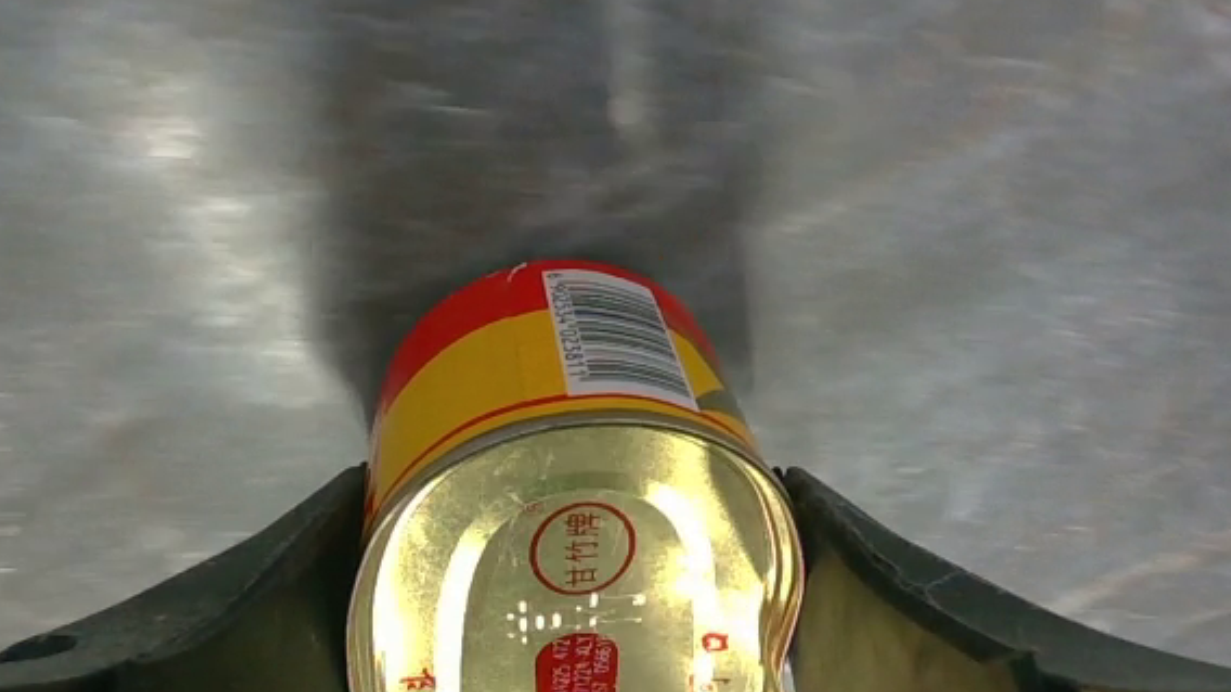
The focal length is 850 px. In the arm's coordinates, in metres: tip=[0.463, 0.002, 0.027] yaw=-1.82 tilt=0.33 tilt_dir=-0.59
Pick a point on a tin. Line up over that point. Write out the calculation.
Tin: pixel (577, 595)
Going straight down, the gripper lands at: (578, 497)
Error right in the image ≈ -0.004 m
Error up in the image ≈ 0.016 m (measured in the arm's xy plane; from this camera angle, the point appears below the landing spot)
Image right, in the arm's axes = (cos(yaw), sin(yaw)) = (cos(-1.82), sin(-1.82)) = (-0.247, -0.969)
Image up, in the arm's axes = (-sin(yaw), cos(yaw)) = (0.969, -0.247)
Move = error right * image right + error up * image up = -0.004 * (-0.247, -0.969) + 0.016 * (0.969, -0.247) = (0.016, 0.000) m
Target = tip + move = (0.463, 0.002) + (0.016, 0.000) = (0.479, 0.002) m
Length of the move = sqrt(0.016^2 + 0.000^2) = 0.016 m
Lined up before moving (within 0.02 m)? 0.016 < 0.02, so yes
